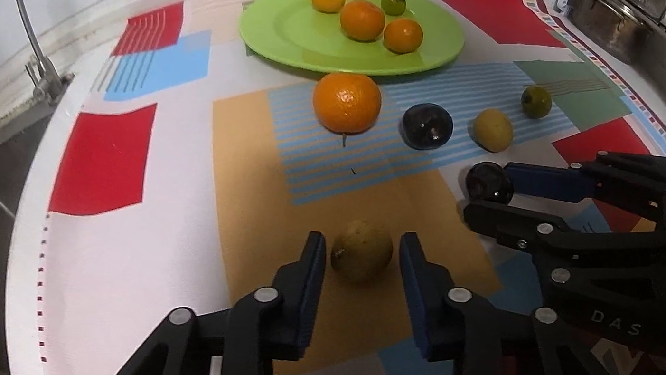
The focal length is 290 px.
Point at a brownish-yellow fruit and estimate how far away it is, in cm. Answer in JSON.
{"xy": [362, 256], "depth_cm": 11.2}
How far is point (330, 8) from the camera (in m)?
0.275
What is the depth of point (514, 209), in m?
0.121
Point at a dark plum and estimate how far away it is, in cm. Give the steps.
Location: (426, 127)
Opposite edges: (398, 126), (453, 126)
Apparent span = 453 - 398 = 55 px
Physical span ≈ 3.3 cm
Distance = focal length · physical span / apparent span = 290 · 3.3 / 55 = 17.4 cm
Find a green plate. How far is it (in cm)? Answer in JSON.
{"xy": [280, 33], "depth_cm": 24.0}
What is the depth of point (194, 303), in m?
0.108
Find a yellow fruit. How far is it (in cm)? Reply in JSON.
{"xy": [492, 129], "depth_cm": 17.0}
